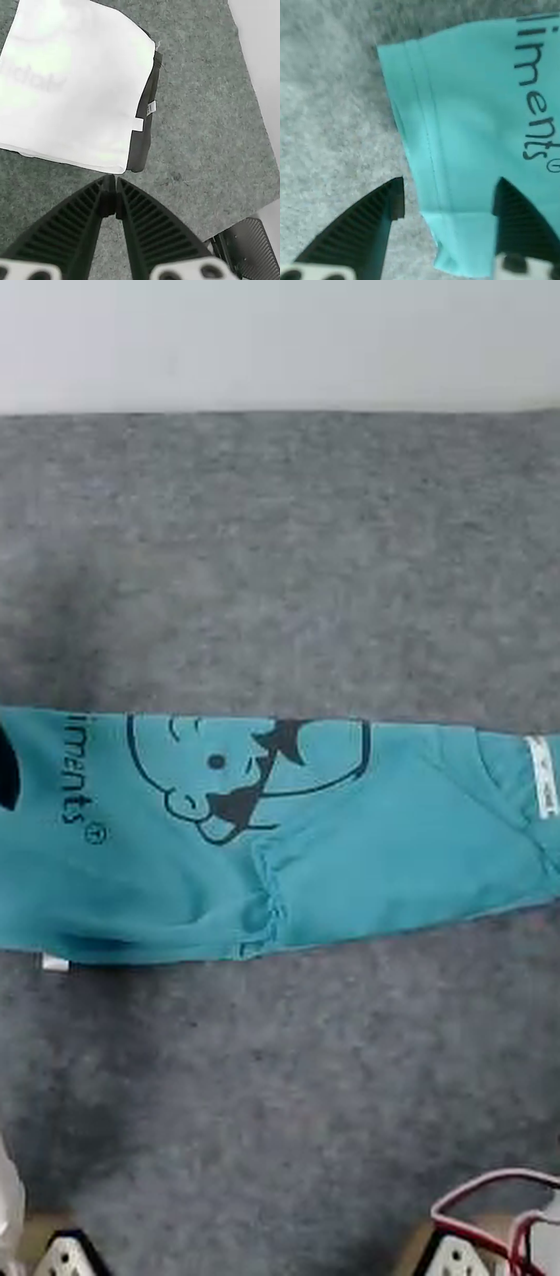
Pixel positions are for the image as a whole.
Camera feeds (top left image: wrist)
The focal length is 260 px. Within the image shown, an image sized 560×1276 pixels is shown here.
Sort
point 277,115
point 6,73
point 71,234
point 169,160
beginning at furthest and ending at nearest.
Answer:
point 277,115 → point 169,160 → point 6,73 → point 71,234

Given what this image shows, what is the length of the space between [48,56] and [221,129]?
28.0 cm

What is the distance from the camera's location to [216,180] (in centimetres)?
40.5

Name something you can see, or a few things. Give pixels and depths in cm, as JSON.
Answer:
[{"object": "white shirt", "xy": [69, 82], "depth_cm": 26.2}, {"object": "dark shirt", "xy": [144, 116], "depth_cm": 28.9}]

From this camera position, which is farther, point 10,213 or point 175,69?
point 175,69

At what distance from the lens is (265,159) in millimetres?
453

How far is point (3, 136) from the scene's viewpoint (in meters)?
0.238

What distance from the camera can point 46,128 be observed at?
0.250 metres

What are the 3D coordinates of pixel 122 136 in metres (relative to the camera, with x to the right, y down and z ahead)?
(-0.018, -0.003, 0.271)

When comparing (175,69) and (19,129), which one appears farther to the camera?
(175,69)

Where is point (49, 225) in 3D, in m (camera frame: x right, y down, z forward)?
(-0.032, 0.031, 0.094)

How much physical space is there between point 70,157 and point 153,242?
18.0 centimetres

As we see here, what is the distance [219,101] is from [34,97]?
28.4 cm

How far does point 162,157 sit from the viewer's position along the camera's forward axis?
0.369m

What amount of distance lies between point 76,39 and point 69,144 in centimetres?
10.6

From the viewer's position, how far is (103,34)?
273 millimetres

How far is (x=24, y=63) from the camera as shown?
0.805 feet

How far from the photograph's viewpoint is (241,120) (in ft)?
1.436
